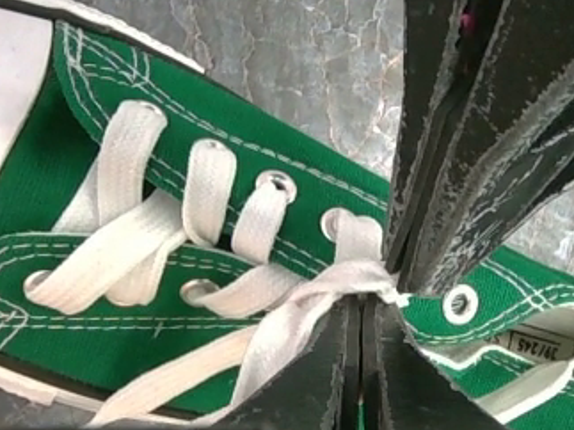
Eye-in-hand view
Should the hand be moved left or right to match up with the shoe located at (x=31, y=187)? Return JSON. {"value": "left"}
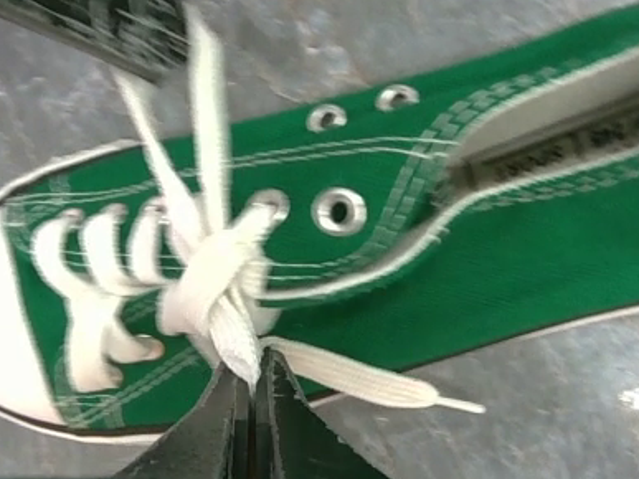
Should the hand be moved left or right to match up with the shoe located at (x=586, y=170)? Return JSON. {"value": "right"}
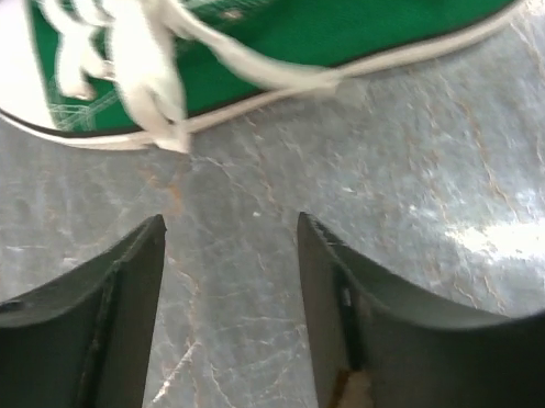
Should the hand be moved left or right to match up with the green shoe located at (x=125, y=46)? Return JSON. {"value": "left"}
